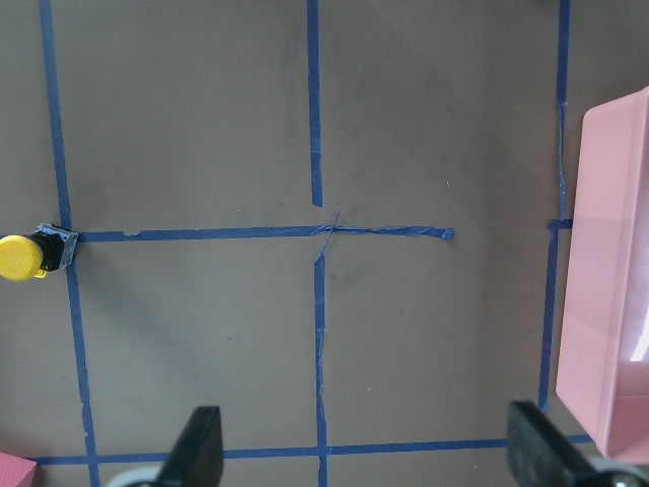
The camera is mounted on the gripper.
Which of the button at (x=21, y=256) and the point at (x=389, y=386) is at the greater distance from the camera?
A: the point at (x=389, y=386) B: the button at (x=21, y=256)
A: the point at (x=389, y=386)

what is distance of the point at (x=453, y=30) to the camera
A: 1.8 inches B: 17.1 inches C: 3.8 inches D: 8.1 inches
B: 17.1 inches

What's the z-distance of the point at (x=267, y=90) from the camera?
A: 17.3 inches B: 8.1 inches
A: 17.3 inches

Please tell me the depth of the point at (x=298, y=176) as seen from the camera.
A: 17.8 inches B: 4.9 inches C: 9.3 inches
A: 17.8 inches

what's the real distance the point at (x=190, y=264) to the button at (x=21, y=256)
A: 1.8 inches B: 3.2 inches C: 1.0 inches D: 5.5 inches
D: 5.5 inches

